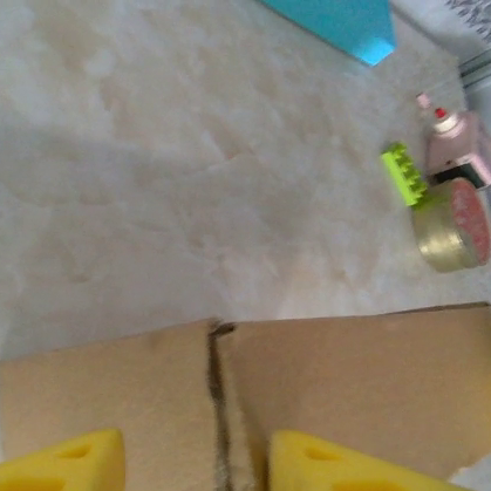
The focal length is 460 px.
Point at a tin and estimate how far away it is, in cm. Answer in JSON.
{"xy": [452, 224], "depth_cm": 46.0}
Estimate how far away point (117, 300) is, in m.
0.254
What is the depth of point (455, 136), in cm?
51.8
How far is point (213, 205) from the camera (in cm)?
31.3
